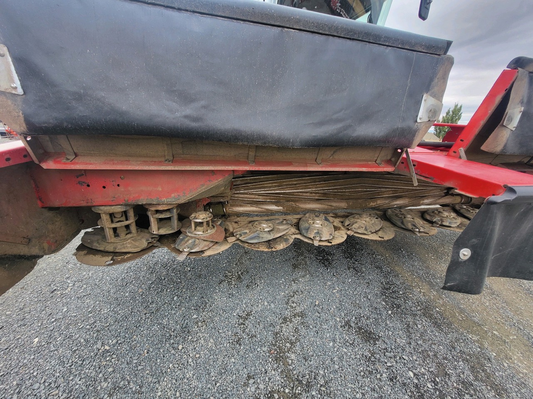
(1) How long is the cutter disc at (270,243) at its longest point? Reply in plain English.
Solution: It measures roughly 0.41 metres.
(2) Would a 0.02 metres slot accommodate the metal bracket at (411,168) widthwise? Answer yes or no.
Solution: No.
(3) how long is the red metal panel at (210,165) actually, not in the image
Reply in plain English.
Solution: About 2.02 metres, I think.
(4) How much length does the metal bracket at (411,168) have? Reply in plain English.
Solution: around 0.25 metres
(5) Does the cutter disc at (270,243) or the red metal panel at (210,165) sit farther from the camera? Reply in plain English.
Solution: The cutter disc sits farther back.
